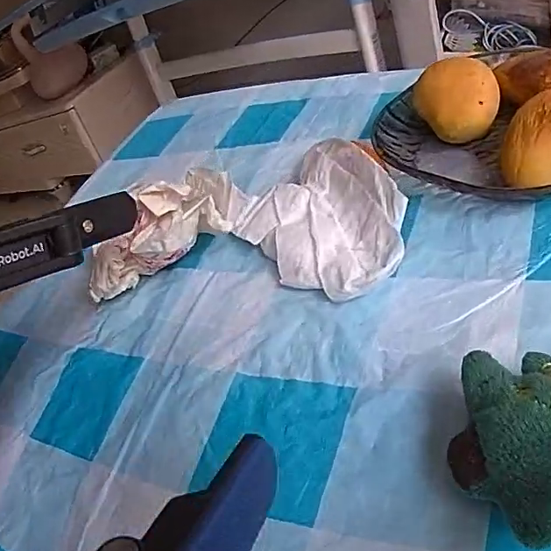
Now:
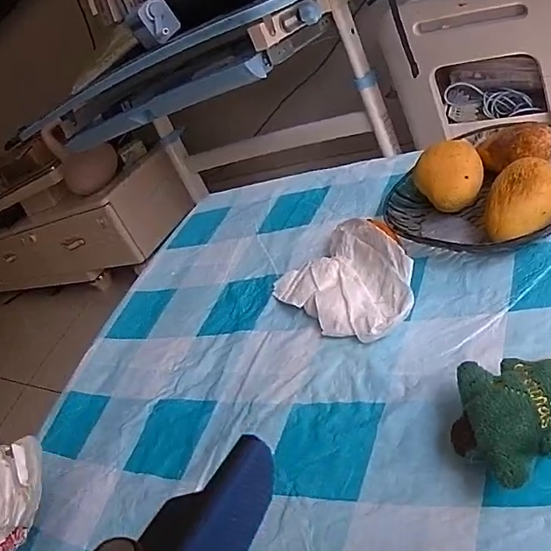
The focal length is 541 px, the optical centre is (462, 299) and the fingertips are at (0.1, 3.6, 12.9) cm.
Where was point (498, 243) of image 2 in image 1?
[518, 189]
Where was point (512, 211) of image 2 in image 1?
[539, 150]
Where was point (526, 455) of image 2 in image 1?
out of view
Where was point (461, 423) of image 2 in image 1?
[465, 439]
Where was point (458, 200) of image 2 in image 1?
[467, 129]
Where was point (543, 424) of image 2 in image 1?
out of view
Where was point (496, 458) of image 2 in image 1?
[515, 501]
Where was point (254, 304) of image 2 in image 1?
[201, 234]
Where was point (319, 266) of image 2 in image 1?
[284, 194]
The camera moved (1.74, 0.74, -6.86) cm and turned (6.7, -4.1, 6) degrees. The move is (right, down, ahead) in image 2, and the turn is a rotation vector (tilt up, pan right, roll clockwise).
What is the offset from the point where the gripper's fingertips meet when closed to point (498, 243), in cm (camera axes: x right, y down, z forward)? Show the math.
Same point in image 1: (518, 189)
Lens distortion: small
With the camera's turn undone = (518, 189) rotated by (-6.7, 4.1, -6) degrees = (548, 246)
Disparity in x = 548 - 498 = 50 px
Pixels from centre = 548 - 462 = 86 px
Depth = (focal length · move right - pixels from centre · move ahead) / disparity = (541 · 1.74 - 86 · (-6.86)) / 50 = (941.34 - (-589.96)) / 50 = 1531.3 / 50 = 30.6 cm
Right of the camera = (x - centre x) · depth / focal length = (498 - 462) · 30.6 / 541 = 2.0 cm
Down from the camera = (y - centre y) · depth / focal length = (243 - 299) · 30.6 / 541 = -3.2 cm
Offset = (right, down, depth) - fingertips = (2.0, -3.2, 30.6) - (0.1, 3.6, 12.9) = (1.9, -6.8, 17.7) cm
Is that point where the fingertips would close? no
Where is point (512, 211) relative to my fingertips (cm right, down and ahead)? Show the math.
Same point in image 1: (539, 150)
Lens distortion: small
With the camera's turn undone = (539, 150) rotated by (-6.7, 4.1, -6) degrees = (564, 206)
Disparity in x = 564 - 512 = 52 px
Pixels from centre = 564 - 462 = 102 px
Depth = (focal length · move right - pixels from centre · move ahead) / disparity = (541 · 1.74 - 102 · (-6.86)) / 52 = (941.34 - (-699.72)) / 52 = 1641.06 / 52 = 31.6 cm
Right of the camera = (x - centre x) · depth / focal length = (512 - 462) · 31.6 / 541 = 2.9 cm
Down from the camera = (y - centre y) · depth / focal length = (211 - 299) · 31.6 / 541 = -5.1 cm
Offset = (right, down, depth) - fingertips = (2.9, -5.1, 31.6) - (0.1, 3.6, 12.9) = (2.8, -8.7, 18.7) cm
Is that point where the fingertips would close? no
